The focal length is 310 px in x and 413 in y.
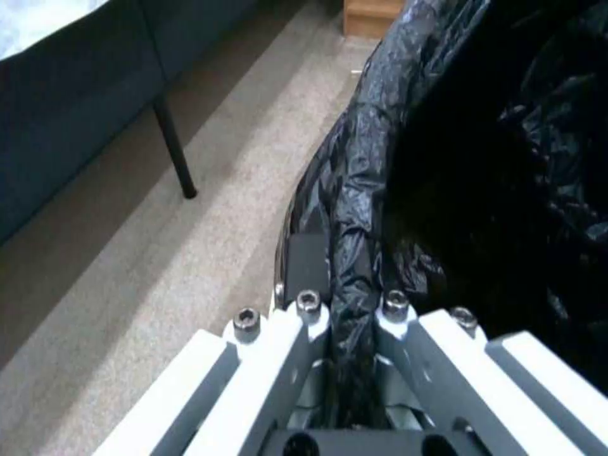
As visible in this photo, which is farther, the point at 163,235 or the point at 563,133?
the point at 163,235

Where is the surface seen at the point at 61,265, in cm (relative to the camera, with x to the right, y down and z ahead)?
(-45.3, 5.2, 57.4)

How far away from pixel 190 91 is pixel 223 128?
206 millimetres

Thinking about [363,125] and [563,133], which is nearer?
[363,125]

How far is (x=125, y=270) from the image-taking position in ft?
1.829

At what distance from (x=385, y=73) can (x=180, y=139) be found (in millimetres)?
752

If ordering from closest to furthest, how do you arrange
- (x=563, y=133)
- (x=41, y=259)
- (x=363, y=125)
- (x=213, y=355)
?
(x=213, y=355), (x=363, y=125), (x=563, y=133), (x=41, y=259)

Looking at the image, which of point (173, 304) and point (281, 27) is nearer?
point (173, 304)

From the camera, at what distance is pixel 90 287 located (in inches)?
21.37

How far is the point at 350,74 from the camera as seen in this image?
0.889 m

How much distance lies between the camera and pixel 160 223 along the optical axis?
61.8cm

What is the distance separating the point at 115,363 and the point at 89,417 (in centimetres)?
6.0

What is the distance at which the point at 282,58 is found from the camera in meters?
0.973

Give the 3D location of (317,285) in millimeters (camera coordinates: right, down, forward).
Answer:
(4, 14, 97)

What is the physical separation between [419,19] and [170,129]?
552 millimetres

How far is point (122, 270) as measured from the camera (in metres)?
0.558

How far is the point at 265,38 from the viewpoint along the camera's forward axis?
106.6 centimetres

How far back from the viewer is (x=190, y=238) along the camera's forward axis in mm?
589

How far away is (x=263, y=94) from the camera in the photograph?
861mm

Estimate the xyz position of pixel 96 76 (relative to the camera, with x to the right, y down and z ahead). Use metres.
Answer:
(-0.275, -0.151, 0.407)

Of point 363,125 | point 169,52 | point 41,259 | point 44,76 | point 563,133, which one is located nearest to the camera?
point 363,125

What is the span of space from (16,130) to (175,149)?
27.5 cm

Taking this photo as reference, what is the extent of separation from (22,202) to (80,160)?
78 mm
